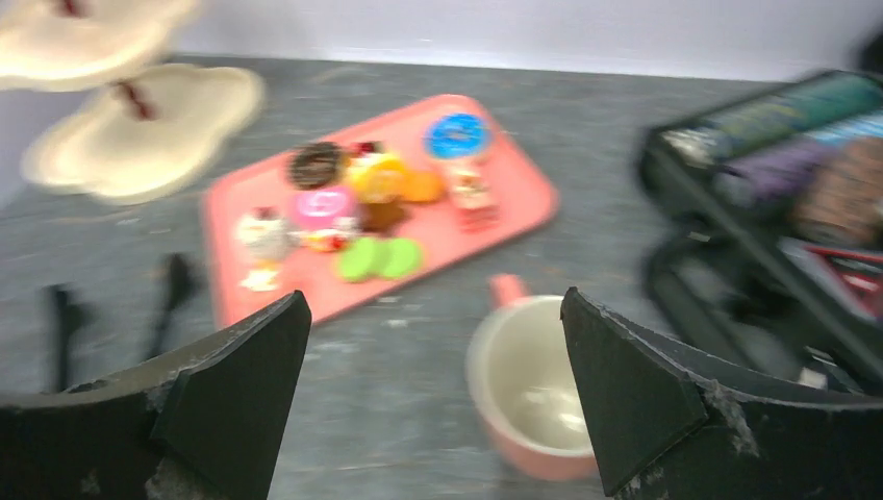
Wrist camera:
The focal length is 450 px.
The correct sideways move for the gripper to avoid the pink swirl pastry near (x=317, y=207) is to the right.
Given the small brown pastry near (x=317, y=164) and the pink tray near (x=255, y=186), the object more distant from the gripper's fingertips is the pink tray.
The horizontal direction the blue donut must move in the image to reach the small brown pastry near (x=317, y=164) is left.
